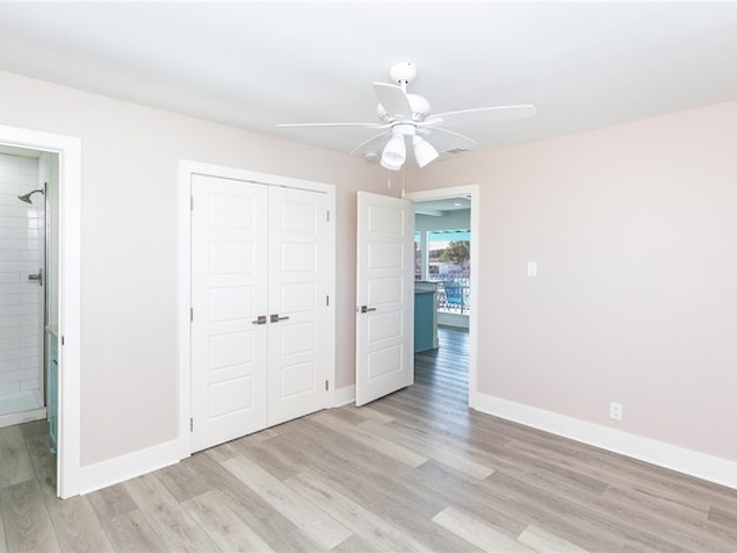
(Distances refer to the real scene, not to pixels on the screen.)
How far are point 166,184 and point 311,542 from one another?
7.82 feet

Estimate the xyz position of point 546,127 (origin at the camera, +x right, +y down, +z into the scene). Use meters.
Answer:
(1.33, -1.12, 3.04)

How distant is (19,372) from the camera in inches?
156

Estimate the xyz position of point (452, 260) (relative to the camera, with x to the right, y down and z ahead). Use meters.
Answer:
(1.94, -0.37, 9.40)

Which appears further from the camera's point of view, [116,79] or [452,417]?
[452,417]

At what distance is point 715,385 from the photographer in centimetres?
259

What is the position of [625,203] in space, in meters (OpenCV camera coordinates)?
(1.89, -0.54, 2.96)

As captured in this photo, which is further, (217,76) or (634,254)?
(634,254)

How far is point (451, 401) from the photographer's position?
409 centimetres

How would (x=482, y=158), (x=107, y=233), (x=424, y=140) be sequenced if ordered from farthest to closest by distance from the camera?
(x=482, y=158), (x=107, y=233), (x=424, y=140)

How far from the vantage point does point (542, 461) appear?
2878mm

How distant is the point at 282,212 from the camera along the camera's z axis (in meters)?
3.49

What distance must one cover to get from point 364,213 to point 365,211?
3cm

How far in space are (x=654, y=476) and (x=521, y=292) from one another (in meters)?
1.59

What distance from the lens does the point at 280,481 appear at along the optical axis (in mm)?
2651

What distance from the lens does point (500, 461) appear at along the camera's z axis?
288 cm

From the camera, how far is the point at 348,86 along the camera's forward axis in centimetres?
235

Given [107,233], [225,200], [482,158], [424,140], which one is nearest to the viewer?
[424,140]

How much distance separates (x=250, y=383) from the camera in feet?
11.0

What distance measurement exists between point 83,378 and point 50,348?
846 mm

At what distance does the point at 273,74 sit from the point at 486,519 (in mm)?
2682

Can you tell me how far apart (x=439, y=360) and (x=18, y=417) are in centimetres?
448

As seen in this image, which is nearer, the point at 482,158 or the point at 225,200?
the point at 225,200
